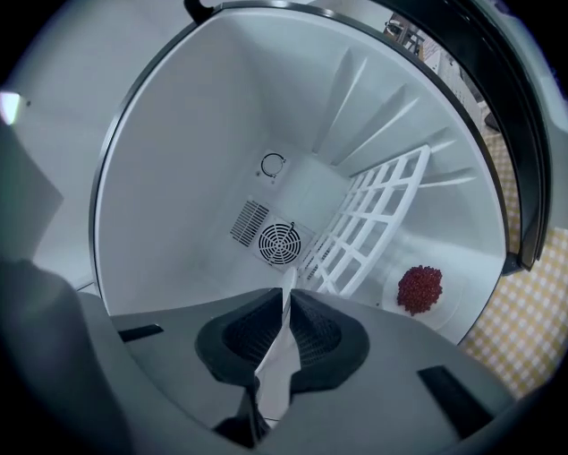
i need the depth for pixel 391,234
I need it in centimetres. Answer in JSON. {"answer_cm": 8.4}
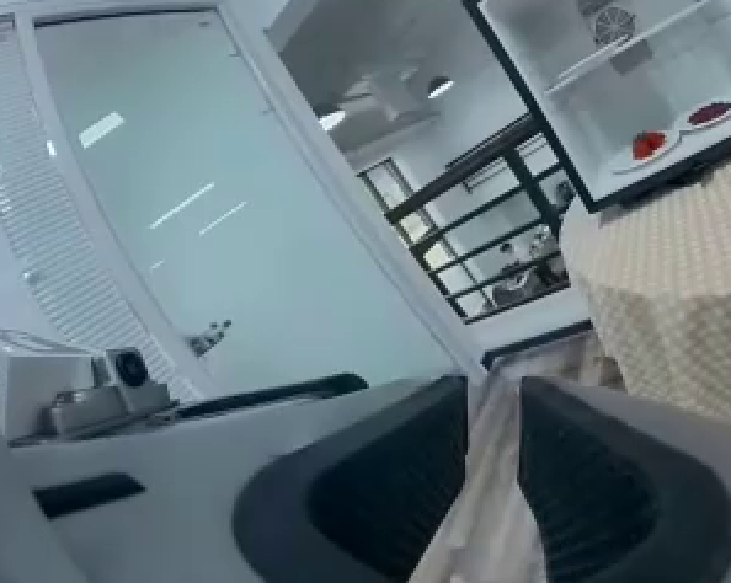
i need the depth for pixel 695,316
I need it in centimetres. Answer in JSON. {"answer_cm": 32.3}
